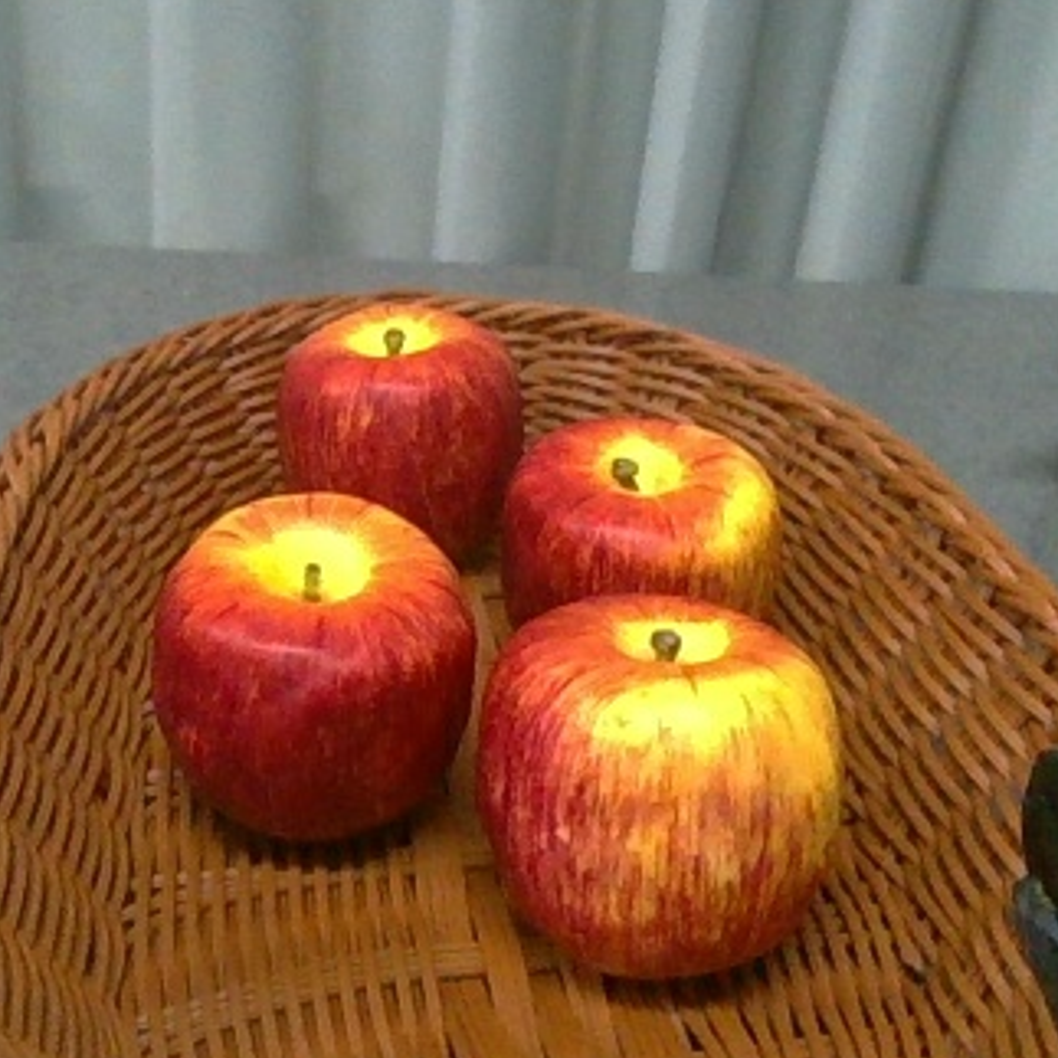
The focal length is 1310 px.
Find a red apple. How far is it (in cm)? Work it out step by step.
Location: (617, 502)
Endpoints: (503, 523), (778, 512)
Span in the image = sqrt((778 - 503)^2 + (523 - 512)^2) = 275 px
True span ≈ 6.5 cm
Distance from the camera = focal length * true span / span in the image = 1310 * 6.5 / 275 = 31.0 cm
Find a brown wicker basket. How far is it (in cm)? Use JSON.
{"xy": [201, 1043], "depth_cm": 24.1}
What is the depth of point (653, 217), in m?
0.65
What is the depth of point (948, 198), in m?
0.67
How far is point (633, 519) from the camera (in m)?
0.30
